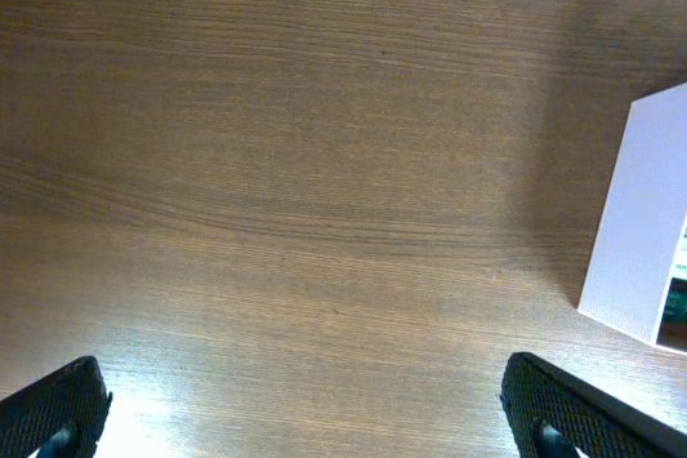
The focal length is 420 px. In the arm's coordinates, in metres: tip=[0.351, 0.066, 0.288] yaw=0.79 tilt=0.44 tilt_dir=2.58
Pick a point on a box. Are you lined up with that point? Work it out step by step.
Box: at (656, 209)
Spot straight below the gripper: (341, 256)
Gap right in the image ≈ 0.231 m
Gap up in the image ≈ 0.045 m
Image right, in the arm's axes = (cos(yaw), sin(yaw)) = (cos(0.79), sin(0.79)) = (0.704, 0.710)
Image up, in the arm's axes = (-sin(yaw), cos(yaw)) = (-0.710, 0.704)
Move = gap right * image right + gap up * image up = 0.231 * (0.704, 0.710) + 0.045 * (-0.710, 0.704) = (0.131, 0.196) m
New position = tip + move = (0.351, 0.066) + (0.131, 0.196) = (0.482, 0.262) m
Distance to move = sqrt(0.131^2 + 0.196^2) = 0.236 m
Lined up (within 0.02 m)? 0.236 >= 0.02, so no
